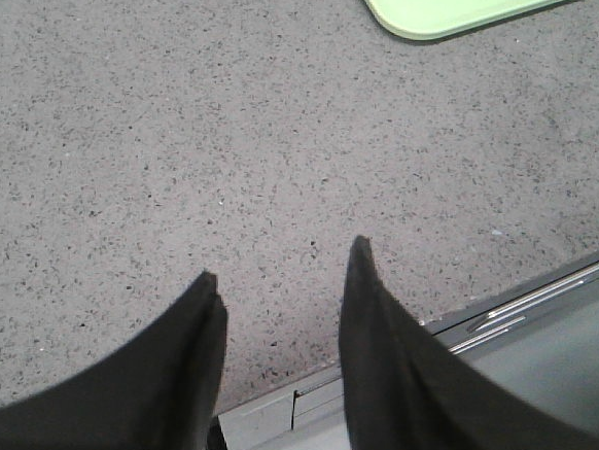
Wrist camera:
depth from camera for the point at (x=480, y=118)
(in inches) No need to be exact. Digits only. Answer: 13
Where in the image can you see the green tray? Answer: (x=446, y=2)
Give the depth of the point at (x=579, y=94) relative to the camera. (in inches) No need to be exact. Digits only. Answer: 13
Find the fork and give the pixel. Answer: fork not found
